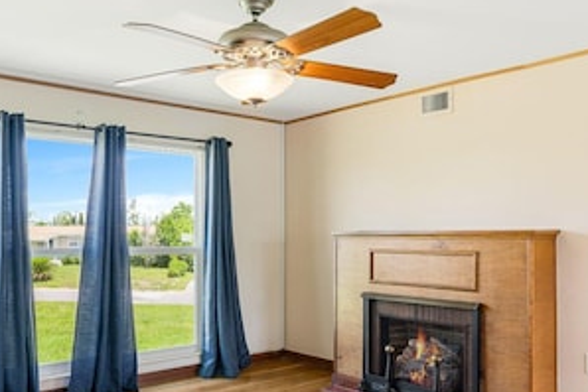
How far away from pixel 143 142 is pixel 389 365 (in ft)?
8.87

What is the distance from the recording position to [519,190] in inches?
168

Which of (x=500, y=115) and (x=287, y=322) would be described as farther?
(x=287, y=322)

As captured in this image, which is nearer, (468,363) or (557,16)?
(557,16)

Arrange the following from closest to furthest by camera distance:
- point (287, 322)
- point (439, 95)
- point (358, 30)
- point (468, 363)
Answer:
point (358, 30)
point (468, 363)
point (439, 95)
point (287, 322)

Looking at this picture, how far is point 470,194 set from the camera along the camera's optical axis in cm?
455

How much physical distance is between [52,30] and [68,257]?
1.89m

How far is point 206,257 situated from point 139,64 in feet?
6.38

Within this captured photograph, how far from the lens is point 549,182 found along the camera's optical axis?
411 cm

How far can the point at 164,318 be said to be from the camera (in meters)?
5.32

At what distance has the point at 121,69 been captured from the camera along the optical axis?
4.24m

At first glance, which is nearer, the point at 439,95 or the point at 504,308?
the point at 504,308

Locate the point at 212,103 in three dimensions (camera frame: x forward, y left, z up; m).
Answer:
(5.32, 0.73, 0.80)

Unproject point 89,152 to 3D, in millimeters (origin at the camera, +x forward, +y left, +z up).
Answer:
(4796, 1646, 337)

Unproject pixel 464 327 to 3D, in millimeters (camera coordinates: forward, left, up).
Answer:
(4071, -1147, -904)

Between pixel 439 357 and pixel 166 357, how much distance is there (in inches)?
92.2

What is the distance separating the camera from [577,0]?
3127mm

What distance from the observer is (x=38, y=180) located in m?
4.61

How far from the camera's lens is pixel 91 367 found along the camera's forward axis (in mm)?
4421

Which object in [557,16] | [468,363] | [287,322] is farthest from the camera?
[287,322]

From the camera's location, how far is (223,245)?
5.34 metres

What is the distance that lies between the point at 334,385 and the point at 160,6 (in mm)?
3221

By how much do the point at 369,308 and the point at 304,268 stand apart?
1.28m
